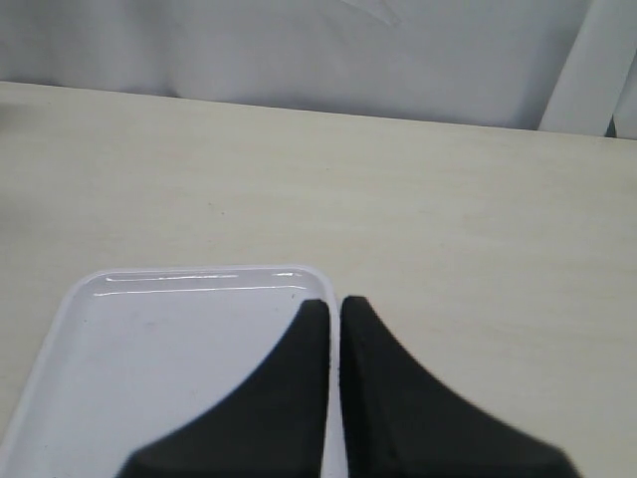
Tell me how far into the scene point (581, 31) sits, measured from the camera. Point (581, 31) sits about 57.1 centimeters away.
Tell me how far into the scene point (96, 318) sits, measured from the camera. About 36.1 centimeters.
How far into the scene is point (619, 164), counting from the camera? Maybe 60.8 centimeters.
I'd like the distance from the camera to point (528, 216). Roughly 50.3 centimeters from the viewpoint.
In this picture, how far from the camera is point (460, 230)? Maybe 47.7 centimeters.
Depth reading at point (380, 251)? Approximately 44.2 centimeters.
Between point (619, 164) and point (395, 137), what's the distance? It's about 27.4 centimeters.
